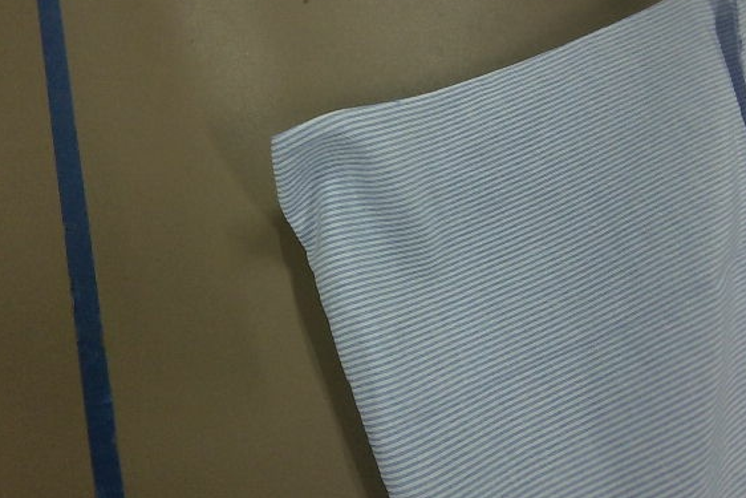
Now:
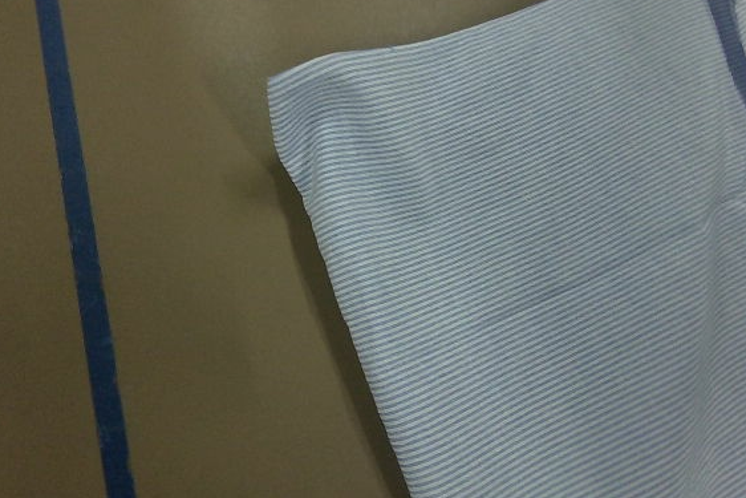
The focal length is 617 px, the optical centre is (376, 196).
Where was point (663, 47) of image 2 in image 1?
[675, 95]
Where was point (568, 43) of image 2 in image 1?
[579, 92]
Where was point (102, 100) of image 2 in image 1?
[107, 151]
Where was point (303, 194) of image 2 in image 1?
[307, 249]
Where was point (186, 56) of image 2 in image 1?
[192, 106]
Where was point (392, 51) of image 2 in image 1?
[399, 103]
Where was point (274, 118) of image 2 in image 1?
[278, 174]
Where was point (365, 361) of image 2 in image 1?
[368, 424]
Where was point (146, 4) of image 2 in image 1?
[153, 54]
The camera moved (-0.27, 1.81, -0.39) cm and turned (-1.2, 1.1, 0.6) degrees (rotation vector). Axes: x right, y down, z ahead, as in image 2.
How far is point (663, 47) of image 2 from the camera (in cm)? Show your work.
Same point in image 1: (675, 95)
Lens distortion: small
With the camera's turn undone = (675, 95) rotated by (1.2, -1.1, -0.6) degrees = (660, 80)
Disparity in y = 80 − 47 = 33 px
Pixels from centre = 80 − 196 = -116 px
Depth = (focal length × move down − pixels from centre × move ahead) ÷ disparity = (617 × 1.81 − (-116) × (-0.39)) ÷ 33 = (1116.77 − 45.24) ÷ 33 = 1071.53 ÷ 33 = 32.5 cm
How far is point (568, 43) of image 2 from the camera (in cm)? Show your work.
Same point in image 1: (579, 92)
Lens distortion: small
With the camera's turn undone = (579, 92) rotated by (1.2, -1.1, -0.6) degrees = (566, 77)
Disparity in y = 77 − 43 = 34 px
Pixels from centre = 77 − 196 = -119 px
Depth = (focal length × move down − pixels from centre × move ahead) ÷ disparity = (617 × 1.81 − (-119) × (-0.39)) ÷ 34 = (1116.77 − 46.41) ÷ 34 = 1070.36 ÷ 34 = 31.5 cm
